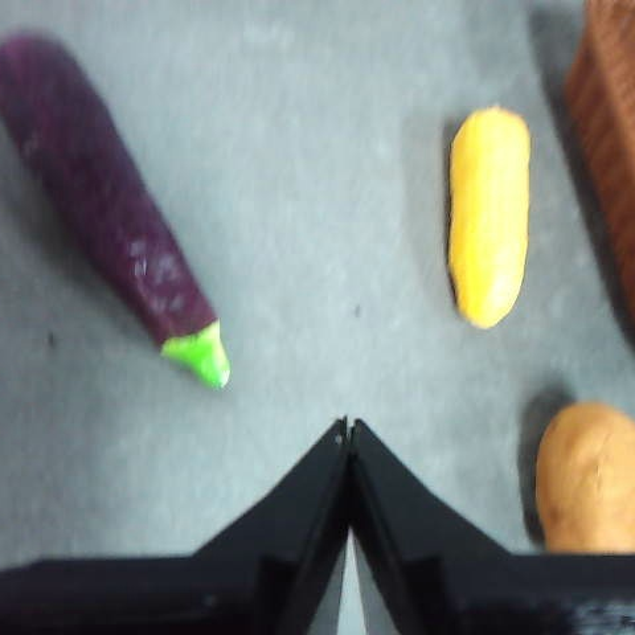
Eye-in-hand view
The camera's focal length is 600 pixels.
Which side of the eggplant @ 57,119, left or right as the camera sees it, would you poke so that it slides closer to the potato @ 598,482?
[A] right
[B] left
[B]

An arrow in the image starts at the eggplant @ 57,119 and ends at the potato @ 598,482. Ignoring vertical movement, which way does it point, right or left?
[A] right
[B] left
[A]

